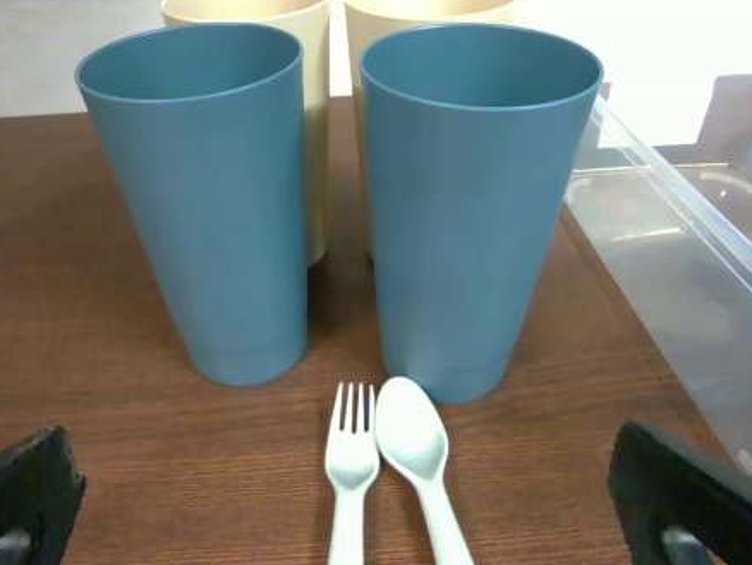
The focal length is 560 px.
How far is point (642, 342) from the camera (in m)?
0.32
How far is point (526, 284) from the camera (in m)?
0.24
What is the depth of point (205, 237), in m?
0.23
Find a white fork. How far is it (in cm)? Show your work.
Position in the image: (351, 443)
Opposite edges: (327, 473), (376, 473)
Size in the image = 376 - 327 = 49 px
Actual size ≈ 2.3 cm
Depth = focal length * actual size / size in the image = 560 * 2.3 / 49 = 26.3 cm
